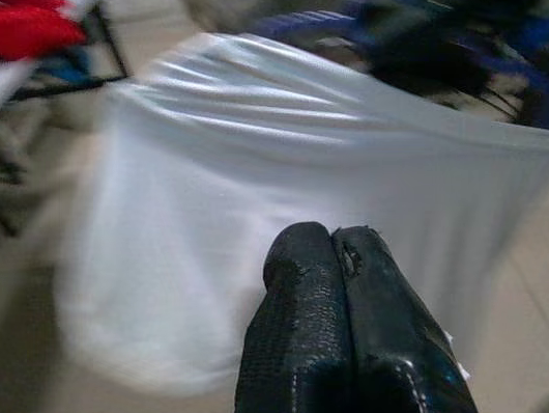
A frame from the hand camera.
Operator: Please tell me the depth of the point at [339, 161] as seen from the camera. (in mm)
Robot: It's about 278 mm away.
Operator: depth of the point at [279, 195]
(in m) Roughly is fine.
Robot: It's 0.29 m away.
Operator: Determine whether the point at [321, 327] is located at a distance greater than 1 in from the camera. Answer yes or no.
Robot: yes
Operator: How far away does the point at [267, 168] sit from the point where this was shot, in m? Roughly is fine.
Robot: Somewhere near 0.28 m.
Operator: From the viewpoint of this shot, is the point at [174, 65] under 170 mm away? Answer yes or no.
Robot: no
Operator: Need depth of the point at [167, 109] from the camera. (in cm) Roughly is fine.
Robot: It's roughly 27 cm from the lens.
